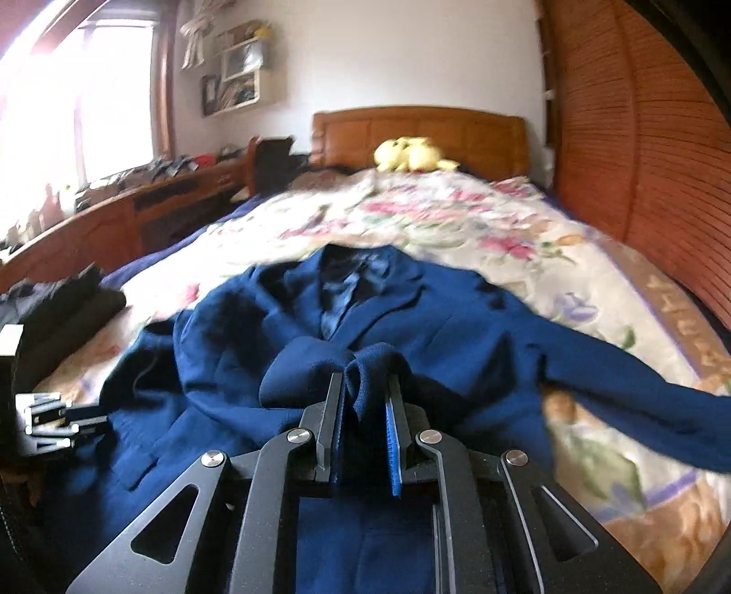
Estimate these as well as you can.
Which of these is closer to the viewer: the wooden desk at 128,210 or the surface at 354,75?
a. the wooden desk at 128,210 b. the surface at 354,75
a.
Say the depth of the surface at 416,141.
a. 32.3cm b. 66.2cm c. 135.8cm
c.
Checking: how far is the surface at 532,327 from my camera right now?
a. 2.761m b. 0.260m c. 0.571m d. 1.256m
b.
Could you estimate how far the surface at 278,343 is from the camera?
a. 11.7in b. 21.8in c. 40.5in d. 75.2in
a.
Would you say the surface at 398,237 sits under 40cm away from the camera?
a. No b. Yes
a.
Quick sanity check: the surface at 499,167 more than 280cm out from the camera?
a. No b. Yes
a.
